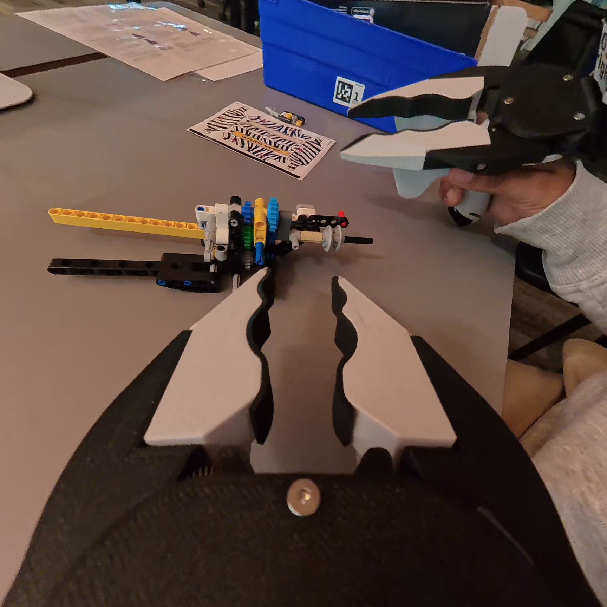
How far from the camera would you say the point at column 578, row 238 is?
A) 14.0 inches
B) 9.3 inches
B)
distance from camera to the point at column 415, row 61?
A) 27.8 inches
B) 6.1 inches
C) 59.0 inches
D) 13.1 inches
D)
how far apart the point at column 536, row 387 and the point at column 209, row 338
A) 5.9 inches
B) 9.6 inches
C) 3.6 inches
B)
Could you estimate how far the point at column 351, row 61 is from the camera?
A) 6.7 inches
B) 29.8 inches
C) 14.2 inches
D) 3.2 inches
C)
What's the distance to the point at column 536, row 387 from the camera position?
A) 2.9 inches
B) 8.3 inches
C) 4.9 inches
B)
